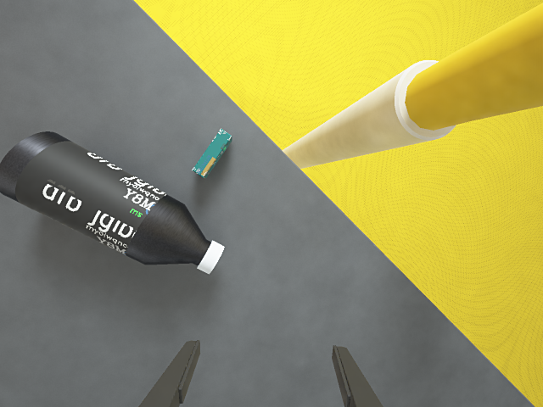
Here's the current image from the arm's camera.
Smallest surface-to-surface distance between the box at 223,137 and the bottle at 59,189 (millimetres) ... 31
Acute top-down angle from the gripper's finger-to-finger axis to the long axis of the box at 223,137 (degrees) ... 57
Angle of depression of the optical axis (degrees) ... 80
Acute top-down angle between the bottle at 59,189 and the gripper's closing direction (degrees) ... 29
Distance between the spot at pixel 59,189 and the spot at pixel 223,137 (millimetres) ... 138
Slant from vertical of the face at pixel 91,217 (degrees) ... 77
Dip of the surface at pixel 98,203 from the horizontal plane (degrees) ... 10
